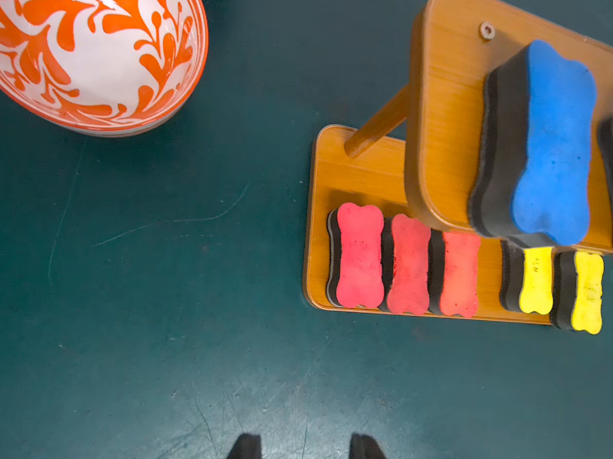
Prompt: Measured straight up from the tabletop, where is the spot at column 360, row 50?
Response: 0 mm

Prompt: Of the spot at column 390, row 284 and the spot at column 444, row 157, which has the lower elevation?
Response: The spot at column 390, row 284

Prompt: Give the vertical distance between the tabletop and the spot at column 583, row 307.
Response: 31 mm

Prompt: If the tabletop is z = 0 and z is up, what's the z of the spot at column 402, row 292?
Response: 31 mm

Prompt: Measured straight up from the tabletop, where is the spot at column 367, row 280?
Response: 29 mm

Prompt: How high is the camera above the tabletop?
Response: 251 mm

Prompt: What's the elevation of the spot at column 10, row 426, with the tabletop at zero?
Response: 0 mm

